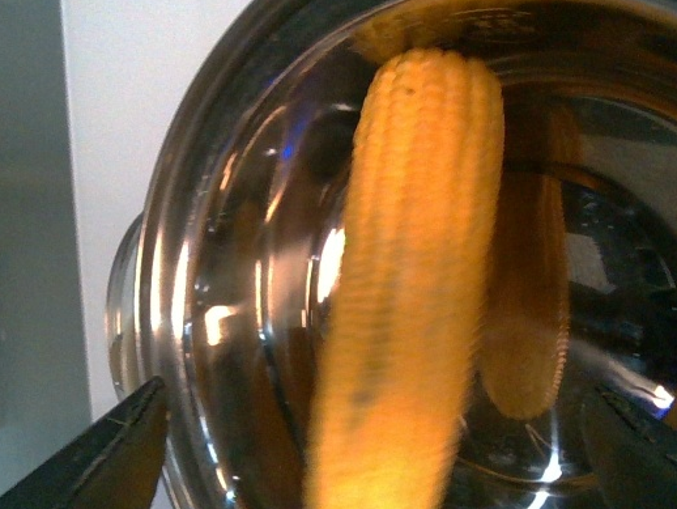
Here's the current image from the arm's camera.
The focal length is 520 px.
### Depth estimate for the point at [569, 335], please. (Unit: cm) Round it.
around 20 cm

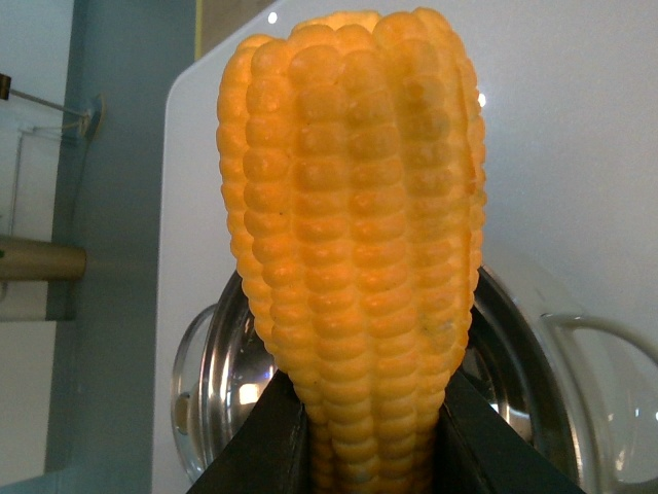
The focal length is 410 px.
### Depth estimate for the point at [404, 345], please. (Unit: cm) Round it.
around 7 cm

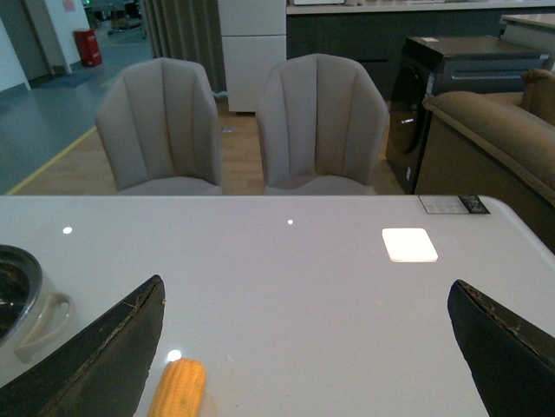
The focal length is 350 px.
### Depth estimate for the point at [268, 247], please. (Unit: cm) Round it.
around 67 cm

